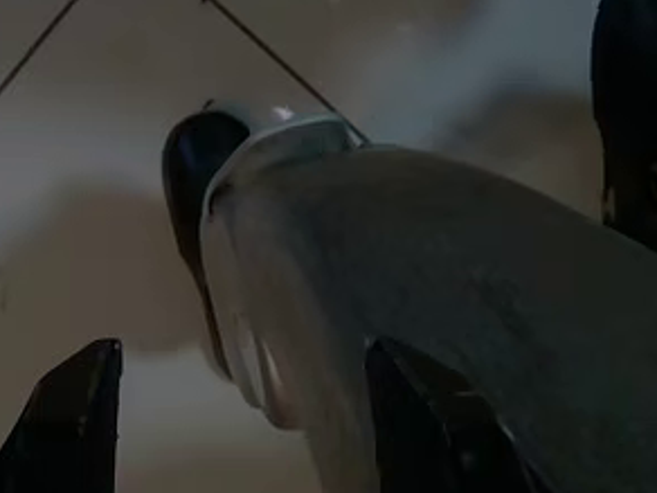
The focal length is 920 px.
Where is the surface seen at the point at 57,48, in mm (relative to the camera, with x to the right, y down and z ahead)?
(-171, -126, 571)

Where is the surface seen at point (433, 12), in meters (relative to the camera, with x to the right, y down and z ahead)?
(0.065, -0.149, 0.609)

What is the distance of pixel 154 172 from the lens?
0.601 meters

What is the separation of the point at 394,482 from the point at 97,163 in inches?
20.52

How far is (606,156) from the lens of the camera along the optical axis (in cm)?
57.9

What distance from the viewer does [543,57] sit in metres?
0.632

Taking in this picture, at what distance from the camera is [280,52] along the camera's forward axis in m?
0.600

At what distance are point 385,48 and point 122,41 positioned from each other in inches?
6.63

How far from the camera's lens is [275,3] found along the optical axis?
1.934 ft

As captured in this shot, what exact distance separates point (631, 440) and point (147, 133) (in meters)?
0.505

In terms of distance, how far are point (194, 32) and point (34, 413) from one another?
52.4 centimetres

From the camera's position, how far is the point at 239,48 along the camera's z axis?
59.5 cm

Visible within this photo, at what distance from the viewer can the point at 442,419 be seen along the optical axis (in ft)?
0.303

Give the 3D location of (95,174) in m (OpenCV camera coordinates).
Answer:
(-0.152, -0.047, 0.595)

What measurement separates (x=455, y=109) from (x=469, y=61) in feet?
0.102

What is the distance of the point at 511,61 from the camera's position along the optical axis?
0.628 metres

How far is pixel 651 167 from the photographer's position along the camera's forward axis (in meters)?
0.570
